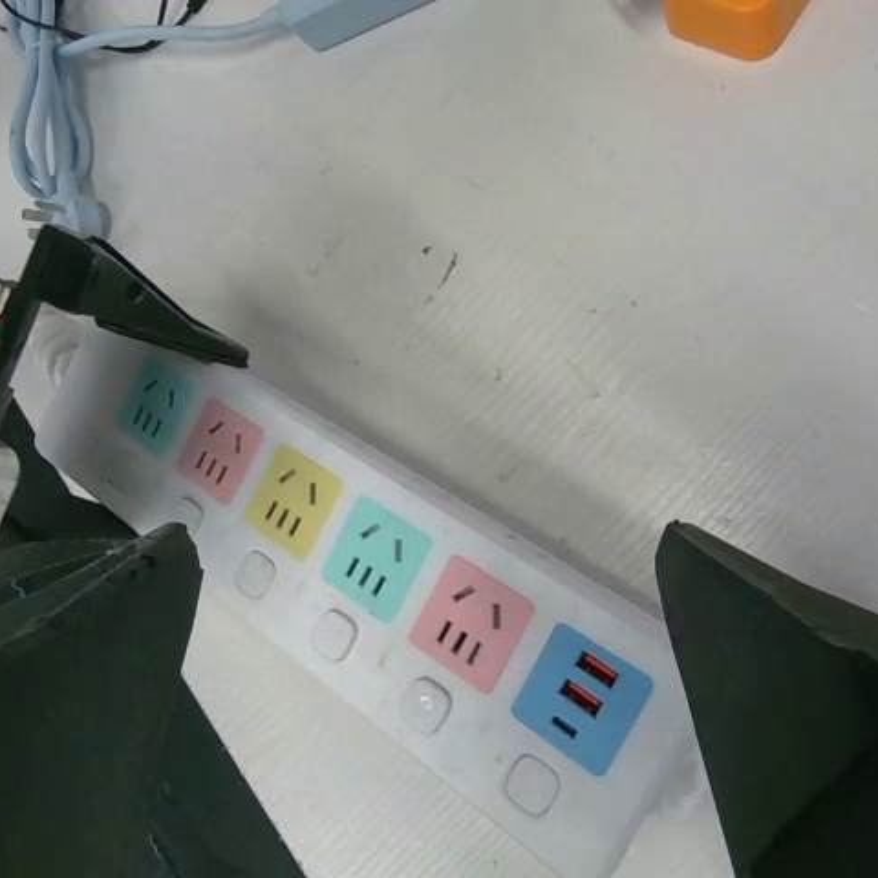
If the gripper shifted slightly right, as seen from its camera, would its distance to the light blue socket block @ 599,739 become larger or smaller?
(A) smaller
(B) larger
A
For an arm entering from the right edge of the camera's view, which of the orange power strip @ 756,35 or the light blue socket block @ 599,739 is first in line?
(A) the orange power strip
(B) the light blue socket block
A
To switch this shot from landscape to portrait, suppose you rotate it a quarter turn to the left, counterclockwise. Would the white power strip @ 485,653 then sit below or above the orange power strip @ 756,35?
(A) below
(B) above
A
